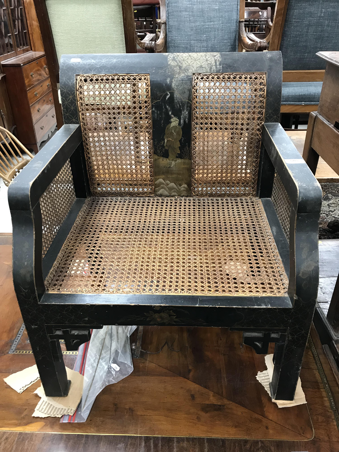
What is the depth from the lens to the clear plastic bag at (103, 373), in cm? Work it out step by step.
Edges: (93, 329), (85, 421)
Real size across the line of sight ≈ 31.8 cm
Size in the image = sqrt((93 - 85)^2 + (421 - 329)^2) = 92 px
Focal length ≈ 360 px
Distance = focal length * real size / size in the image = 360 * 31.8 / 92 = 124.4 cm
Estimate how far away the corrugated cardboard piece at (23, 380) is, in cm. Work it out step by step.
Edges: (5, 382), (37, 368)
Real size across the line of sight ≈ 11.6 cm
Size in the image = sqrt((37 - 5)^2 + (382 - 368)^2) = 35 px
Distance = focal length * real size / size in the image = 360 * 11.6 / 35 = 119.3 cm
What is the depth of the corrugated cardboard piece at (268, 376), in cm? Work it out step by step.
Edges: (266, 365), (305, 400)
Real size across the line of sight ≈ 17.1 cm
Size in the image = sqrt((305 - 266)^2 + (400 - 365)^2) = 52 px
Distance = focal length * real size / size in the image = 360 * 17.1 / 52 = 118.4 cm
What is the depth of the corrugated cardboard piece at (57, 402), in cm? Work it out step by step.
Edges: (34, 392), (82, 392)
Real size across the line of sight ≈ 14.8 cm
Size in the image = 82 - 34 = 48 px
Distance = focal length * real size / size in the image = 360 * 14.8 / 48 = 111.0 cm
